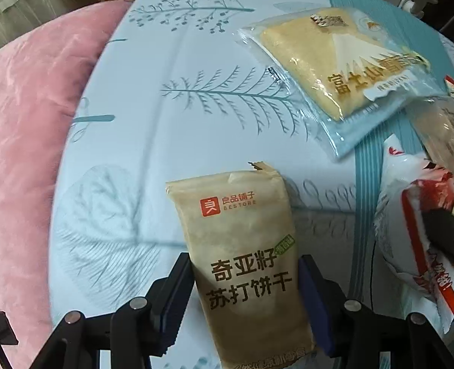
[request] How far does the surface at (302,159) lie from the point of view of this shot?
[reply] 154 mm
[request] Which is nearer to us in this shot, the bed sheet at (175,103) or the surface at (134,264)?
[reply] The surface at (134,264)
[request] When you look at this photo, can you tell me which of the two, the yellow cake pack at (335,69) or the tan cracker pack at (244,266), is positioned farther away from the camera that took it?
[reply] The yellow cake pack
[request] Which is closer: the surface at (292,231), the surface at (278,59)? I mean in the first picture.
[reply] The surface at (292,231)
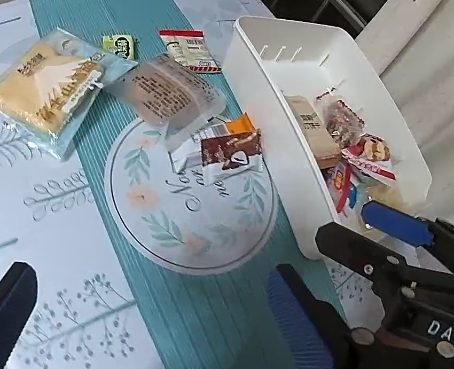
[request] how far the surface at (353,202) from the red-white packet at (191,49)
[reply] 315 mm
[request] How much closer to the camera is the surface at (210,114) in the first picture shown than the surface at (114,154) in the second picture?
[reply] 185 mm
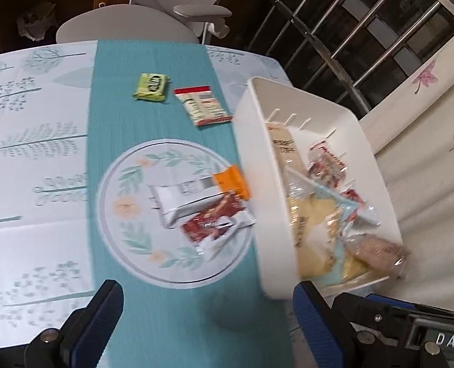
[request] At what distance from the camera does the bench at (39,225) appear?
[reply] 238 mm
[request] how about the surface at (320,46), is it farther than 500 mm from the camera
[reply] Yep
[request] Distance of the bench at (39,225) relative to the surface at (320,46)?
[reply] 812 mm
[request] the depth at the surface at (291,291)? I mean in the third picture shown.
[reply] 248 mm
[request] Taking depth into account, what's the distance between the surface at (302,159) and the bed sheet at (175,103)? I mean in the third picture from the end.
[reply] 99 mm
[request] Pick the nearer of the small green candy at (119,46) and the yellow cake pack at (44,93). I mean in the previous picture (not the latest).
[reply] The yellow cake pack
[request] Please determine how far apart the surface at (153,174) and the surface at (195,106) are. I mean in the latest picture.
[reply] 140 mm
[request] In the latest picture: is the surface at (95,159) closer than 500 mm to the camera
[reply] Yep
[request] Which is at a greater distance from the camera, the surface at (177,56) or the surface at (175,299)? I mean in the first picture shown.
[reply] The surface at (177,56)
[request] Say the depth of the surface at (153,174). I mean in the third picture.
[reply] 328 mm
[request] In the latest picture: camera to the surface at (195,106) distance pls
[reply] 396 mm
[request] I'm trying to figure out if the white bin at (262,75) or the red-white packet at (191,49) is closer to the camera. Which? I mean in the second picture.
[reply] The white bin
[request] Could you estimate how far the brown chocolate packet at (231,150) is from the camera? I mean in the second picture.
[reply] 377 mm
